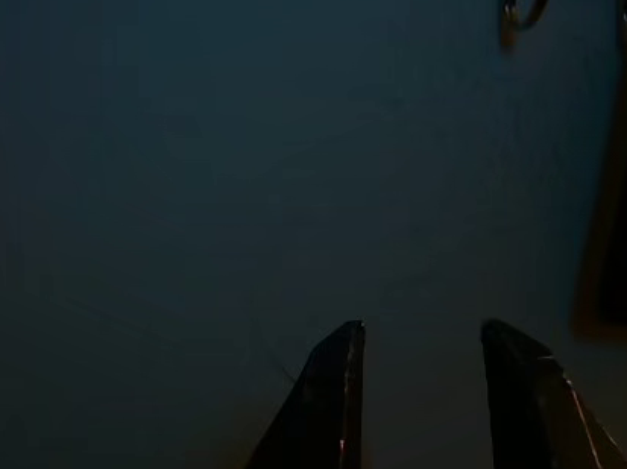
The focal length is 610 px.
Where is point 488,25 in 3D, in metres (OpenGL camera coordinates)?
(0.055, 0.066, -0.190)

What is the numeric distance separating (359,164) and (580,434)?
0.408ft

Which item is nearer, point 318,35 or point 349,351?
point 349,351

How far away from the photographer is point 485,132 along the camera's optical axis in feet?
0.633

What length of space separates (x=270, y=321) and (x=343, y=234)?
3.3cm

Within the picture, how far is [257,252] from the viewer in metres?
0.177

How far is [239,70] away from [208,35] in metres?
0.012

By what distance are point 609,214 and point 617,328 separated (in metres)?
0.042

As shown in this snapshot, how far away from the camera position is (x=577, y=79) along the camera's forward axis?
19.7 centimetres

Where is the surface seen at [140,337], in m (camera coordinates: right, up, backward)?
(-0.047, -0.029, -0.171)

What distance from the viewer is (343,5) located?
0.181m

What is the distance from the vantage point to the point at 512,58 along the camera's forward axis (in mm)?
193

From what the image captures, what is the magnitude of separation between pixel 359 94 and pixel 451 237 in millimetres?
53

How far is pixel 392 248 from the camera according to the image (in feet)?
0.610

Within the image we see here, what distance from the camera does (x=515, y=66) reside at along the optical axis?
0.635 ft

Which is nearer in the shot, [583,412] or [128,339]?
[583,412]

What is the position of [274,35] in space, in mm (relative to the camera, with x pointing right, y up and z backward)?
(-11, 56, -177)

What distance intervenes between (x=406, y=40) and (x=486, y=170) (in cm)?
4.8

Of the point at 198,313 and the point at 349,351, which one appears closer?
the point at 349,351

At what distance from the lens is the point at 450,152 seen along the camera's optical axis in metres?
0.190

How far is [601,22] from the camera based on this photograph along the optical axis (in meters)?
0.198
